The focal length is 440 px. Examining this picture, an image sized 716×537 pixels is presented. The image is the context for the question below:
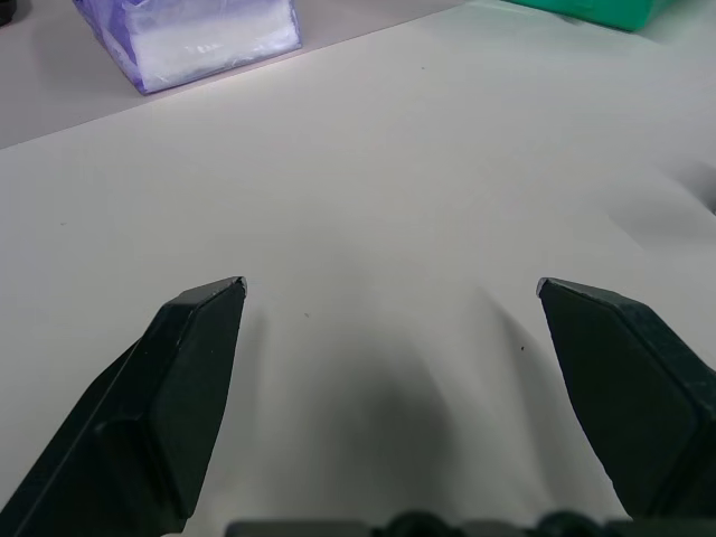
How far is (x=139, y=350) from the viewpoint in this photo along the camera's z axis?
6.7 cm

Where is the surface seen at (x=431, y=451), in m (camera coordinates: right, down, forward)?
(0.019, 0.046, 0.112)

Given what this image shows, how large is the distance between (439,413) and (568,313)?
46mm

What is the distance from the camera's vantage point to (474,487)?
106 mm

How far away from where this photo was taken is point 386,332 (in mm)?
135

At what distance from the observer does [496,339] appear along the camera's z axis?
0.132 meters

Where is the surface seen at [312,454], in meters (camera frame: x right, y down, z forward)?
(-0.012, 0.047, 0.112)

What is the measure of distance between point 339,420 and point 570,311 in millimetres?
64

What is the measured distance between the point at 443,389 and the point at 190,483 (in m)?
0.073

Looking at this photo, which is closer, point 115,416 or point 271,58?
point 115,416

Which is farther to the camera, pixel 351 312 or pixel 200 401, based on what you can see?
pixel 351 312

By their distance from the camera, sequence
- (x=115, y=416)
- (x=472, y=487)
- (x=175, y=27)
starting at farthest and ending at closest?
(x=175, y=27) → (x=472, y=487) → (x=115, y=416)

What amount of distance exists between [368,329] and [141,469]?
0.082m

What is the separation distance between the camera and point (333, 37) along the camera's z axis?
27.6 centimetres

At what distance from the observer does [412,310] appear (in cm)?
14.0

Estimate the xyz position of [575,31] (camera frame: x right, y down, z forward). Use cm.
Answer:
(13.2, -14.5, 26.5)

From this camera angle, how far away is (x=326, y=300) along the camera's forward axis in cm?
14.3

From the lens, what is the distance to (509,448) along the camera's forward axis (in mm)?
111

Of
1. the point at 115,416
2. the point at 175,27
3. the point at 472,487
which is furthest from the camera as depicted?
the point at 175,27

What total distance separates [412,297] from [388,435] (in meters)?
0.046

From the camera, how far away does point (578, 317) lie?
0.088 metres

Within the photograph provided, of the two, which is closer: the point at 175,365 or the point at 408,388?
the point at 175,365

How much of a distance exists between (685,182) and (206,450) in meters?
0.195
